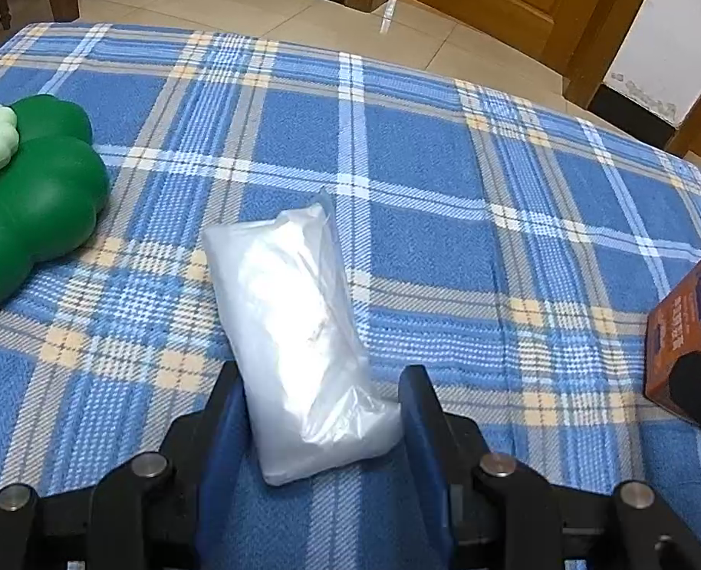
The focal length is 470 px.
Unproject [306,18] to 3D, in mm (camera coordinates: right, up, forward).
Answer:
(-146, 920, 1440)

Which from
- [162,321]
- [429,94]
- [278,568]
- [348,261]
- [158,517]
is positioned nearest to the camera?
[158,517]

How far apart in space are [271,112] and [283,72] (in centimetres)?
3.8

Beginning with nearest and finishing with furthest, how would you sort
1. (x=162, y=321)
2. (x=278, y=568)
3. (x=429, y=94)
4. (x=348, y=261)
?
(x=278, y=568)
(x=162, y=321)
(x=348, y=261)
(x=429, y=94)

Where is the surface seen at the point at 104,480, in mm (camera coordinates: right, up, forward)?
(-42, -35, 69)

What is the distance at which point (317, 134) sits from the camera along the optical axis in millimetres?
198

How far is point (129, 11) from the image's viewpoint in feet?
4.306

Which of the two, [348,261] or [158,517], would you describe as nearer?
[158,517]

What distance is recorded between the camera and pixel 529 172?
21.6cm

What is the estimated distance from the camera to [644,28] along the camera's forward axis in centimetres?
116.8

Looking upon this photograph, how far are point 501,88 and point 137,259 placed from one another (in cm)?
152.7

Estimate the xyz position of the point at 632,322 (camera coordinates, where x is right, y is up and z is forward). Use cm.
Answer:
(11.9, -1.7, 17.4)

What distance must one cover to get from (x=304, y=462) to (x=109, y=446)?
5.3cm

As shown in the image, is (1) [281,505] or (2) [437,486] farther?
(1) [281,505]

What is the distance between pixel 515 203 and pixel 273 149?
0.355ft

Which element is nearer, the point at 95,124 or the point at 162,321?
the point at 162,321

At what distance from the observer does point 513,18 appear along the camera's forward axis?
5.126 ft

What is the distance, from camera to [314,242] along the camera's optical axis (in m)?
0.119

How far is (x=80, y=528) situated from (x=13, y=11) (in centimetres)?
197.5

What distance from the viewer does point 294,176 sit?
0.590ft

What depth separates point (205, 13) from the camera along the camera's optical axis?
1.361 metres

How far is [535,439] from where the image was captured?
0.447 feet

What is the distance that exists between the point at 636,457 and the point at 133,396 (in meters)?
0.166
